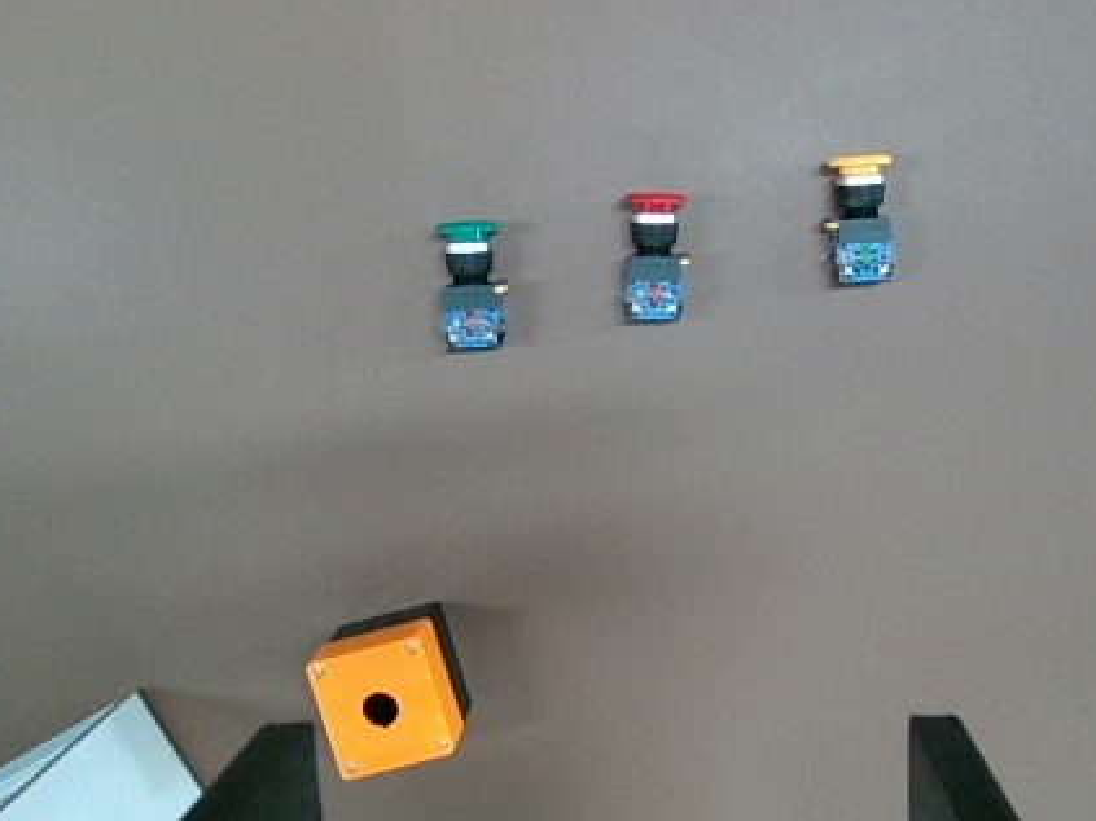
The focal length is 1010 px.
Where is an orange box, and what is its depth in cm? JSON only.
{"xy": [389, 685], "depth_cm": 59.8}
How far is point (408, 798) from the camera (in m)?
0.674
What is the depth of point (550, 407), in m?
0.643
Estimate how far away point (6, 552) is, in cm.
64.7
